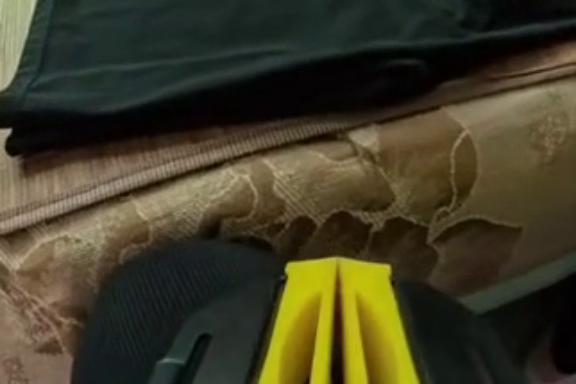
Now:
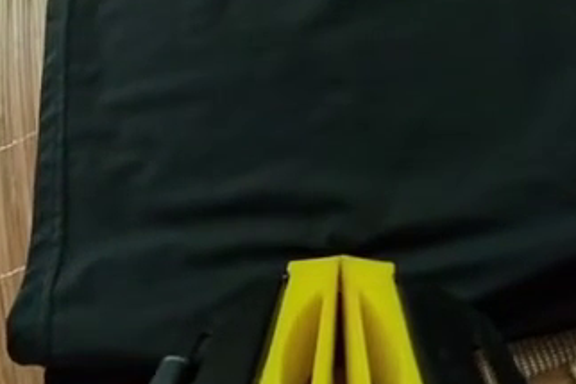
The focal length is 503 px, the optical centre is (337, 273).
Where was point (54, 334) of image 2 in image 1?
[26, 100]
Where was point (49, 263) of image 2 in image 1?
[28, 77]
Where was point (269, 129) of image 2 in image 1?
[179, 24]
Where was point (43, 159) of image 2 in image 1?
[30, 38]
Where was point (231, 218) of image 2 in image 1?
[150, 61]
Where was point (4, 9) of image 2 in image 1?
out of view
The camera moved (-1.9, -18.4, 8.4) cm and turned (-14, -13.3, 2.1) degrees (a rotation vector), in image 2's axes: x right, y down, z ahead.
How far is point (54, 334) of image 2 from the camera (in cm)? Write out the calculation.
Same point in image 1: (26, 100)
Lens distortion: too large to triangulate
Depth by eye ≈ 17.8 cm
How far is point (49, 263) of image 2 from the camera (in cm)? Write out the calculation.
Same point in image 1: (28, 77)
Lens distortion: too large to triangulate
Depth by eye ≈ 19.5 cm
